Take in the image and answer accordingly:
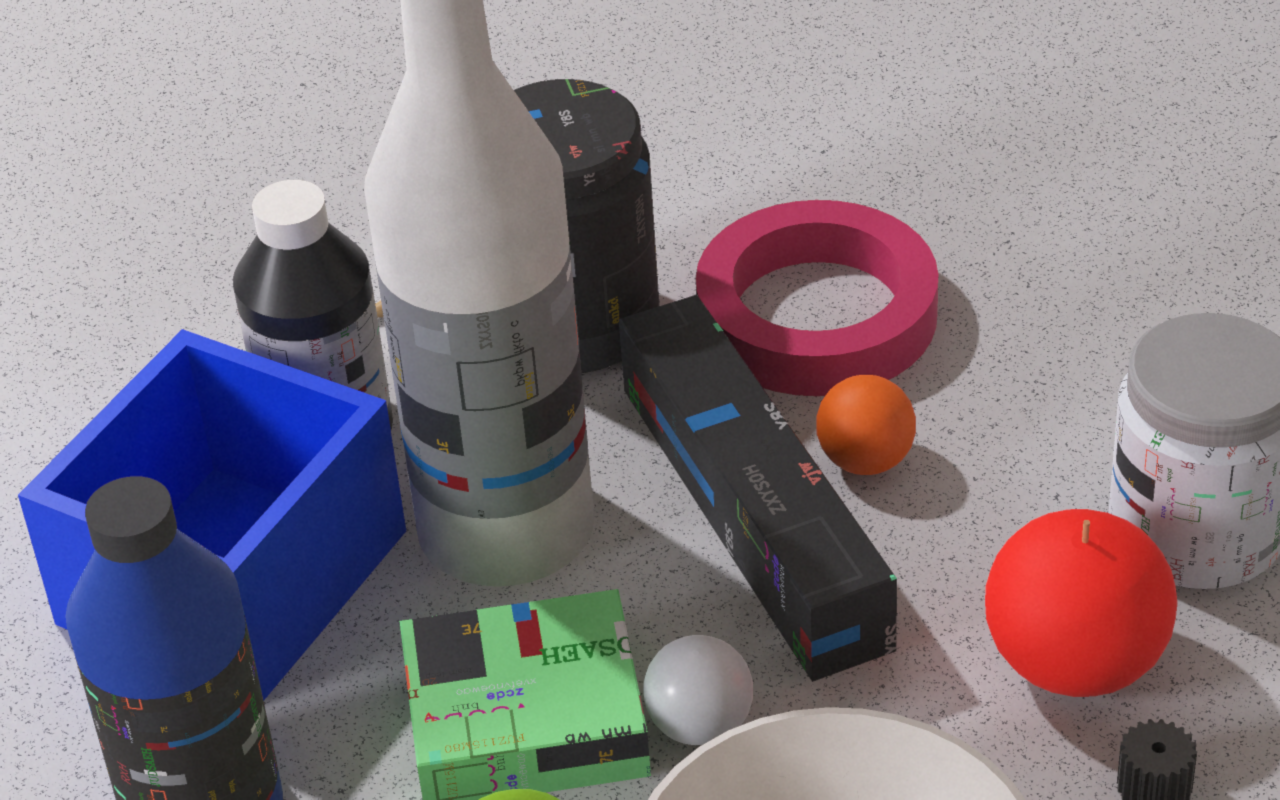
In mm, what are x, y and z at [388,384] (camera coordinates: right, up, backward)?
(-114, 7, -1252)

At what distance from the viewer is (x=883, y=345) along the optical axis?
122.0 cm

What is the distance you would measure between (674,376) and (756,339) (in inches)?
2.38

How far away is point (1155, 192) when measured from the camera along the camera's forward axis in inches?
52.13

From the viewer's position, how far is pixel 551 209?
1.05 meters

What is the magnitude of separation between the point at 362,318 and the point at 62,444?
16.2 cm

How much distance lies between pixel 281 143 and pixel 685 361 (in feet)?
1.00

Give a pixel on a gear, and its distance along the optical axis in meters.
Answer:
(1156, 762), 1.038 meters

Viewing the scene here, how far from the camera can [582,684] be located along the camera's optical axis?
1076 millimetres

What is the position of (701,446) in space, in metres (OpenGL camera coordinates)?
(0.026, -0.019, -1.151)

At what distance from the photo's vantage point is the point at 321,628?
114.1 cm

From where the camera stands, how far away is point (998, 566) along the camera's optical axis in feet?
3.54

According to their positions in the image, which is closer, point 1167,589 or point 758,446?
point 1167,589

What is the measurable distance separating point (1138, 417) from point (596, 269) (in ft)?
0.82

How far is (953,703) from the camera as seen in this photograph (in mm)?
1095

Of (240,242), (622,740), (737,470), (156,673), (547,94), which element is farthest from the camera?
(240,242)

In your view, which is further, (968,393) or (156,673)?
(968,393)

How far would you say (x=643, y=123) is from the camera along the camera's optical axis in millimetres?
1386
